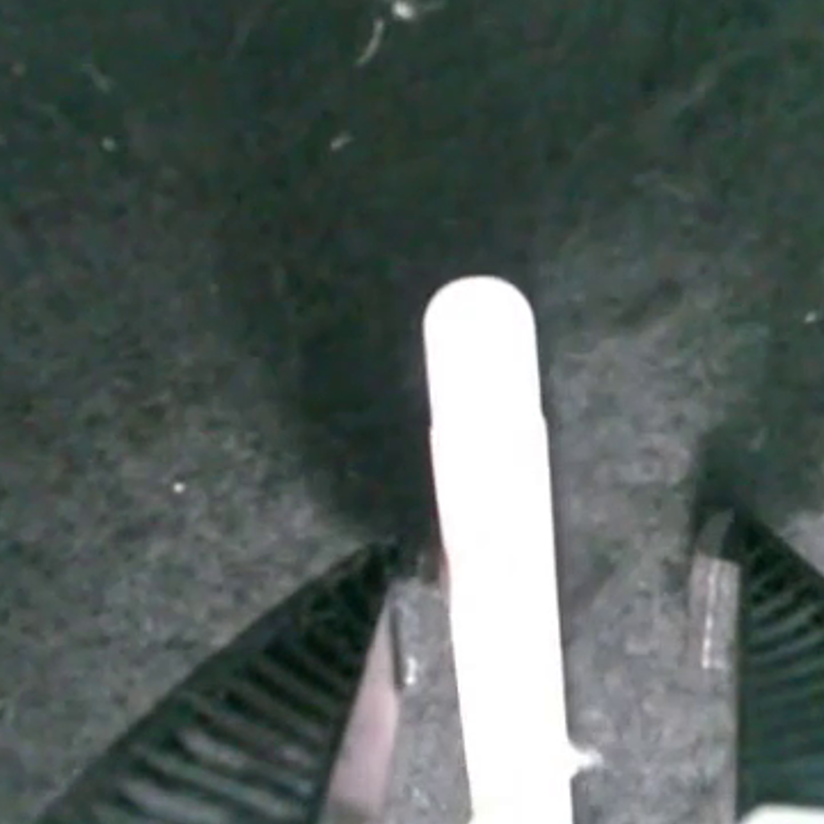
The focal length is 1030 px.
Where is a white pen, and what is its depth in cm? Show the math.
Pixel: (484, 417)
Edge pixels: (450, 615), (558, 607)
Size in the image = √((558 - 450)² + (615 - 607)²) = 108 px
True size ≈ 1.4 cm
Distance from the camera = focal length × true size / size in the image = 1030 × 1.4 / 108 = 13.4 cm
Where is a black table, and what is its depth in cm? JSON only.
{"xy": [58, 191], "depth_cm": 11.1}
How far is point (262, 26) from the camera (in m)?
0.106
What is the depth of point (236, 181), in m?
0.112
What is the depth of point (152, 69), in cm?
10.7
